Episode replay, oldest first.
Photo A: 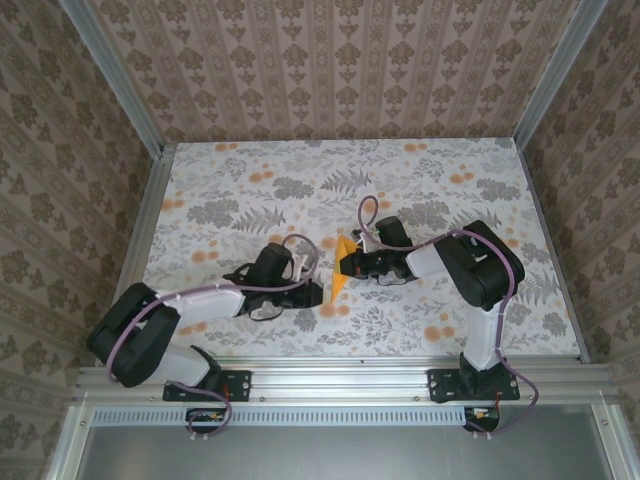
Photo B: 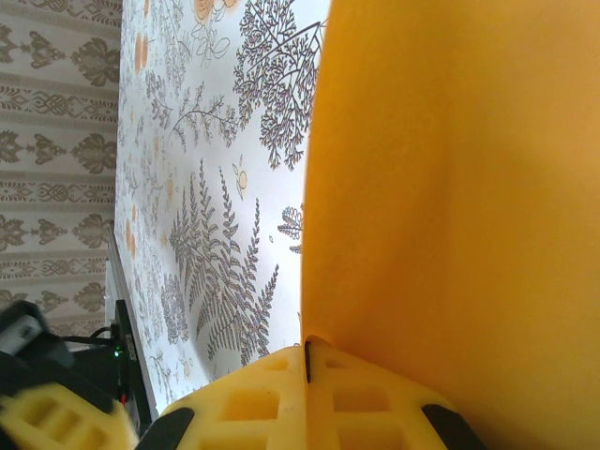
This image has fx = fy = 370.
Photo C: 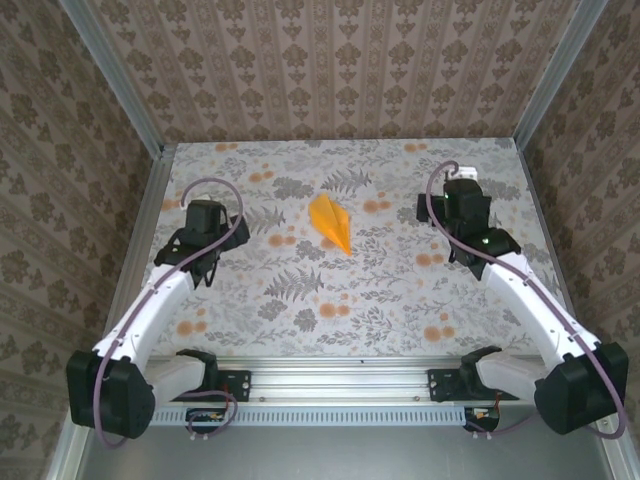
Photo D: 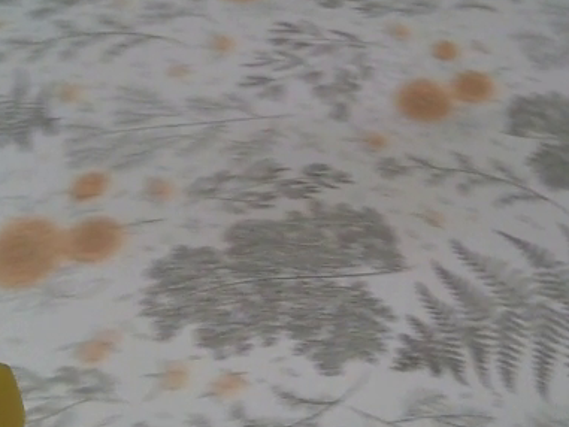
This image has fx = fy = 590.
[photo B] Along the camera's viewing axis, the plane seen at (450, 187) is 3 inches out.
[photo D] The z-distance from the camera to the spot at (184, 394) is 12 inches.
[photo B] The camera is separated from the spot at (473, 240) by 3 inches.
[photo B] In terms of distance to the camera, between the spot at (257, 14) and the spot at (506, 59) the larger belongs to the spot at (257, 14).
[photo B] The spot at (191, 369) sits 9 inches from the camera.
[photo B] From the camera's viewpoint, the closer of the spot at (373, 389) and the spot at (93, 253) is the spot at (373, 389).
